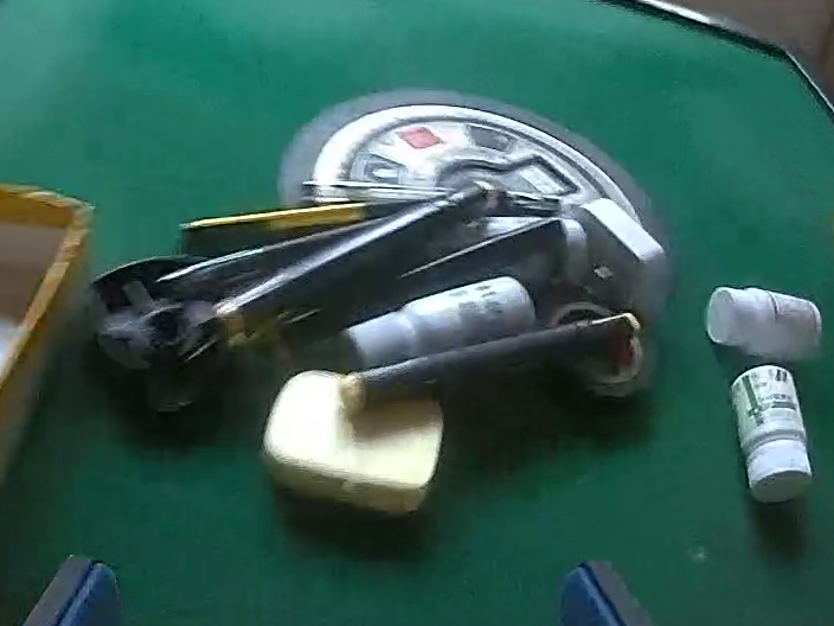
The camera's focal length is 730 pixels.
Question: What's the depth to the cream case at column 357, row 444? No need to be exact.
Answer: 0.26m

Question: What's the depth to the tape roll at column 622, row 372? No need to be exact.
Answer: 0.30m

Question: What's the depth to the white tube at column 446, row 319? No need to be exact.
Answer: 0.29m

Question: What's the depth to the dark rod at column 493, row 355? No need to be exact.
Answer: 0.28m

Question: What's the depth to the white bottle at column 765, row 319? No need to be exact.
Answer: 0.31m

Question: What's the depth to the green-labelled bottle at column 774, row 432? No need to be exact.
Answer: 0.28m

